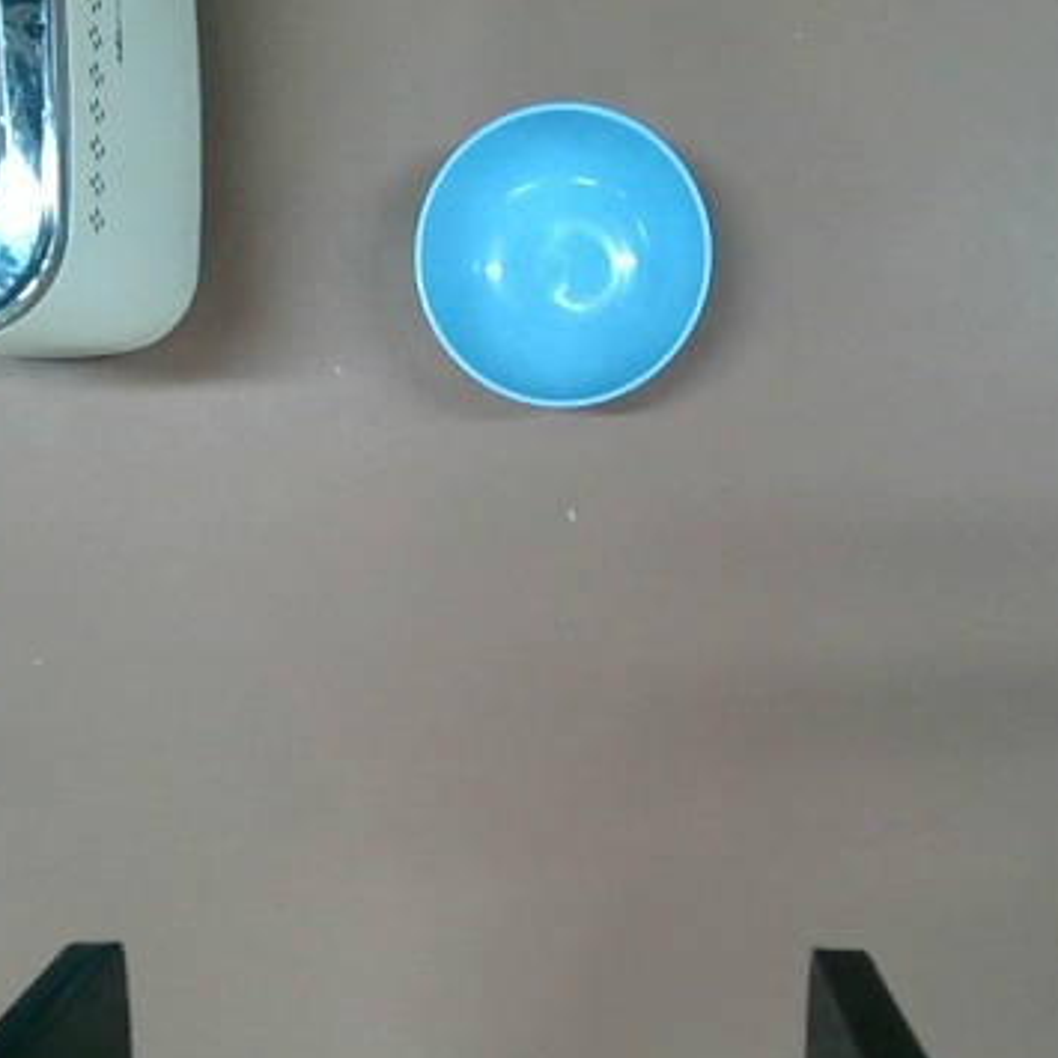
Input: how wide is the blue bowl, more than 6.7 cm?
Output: yes
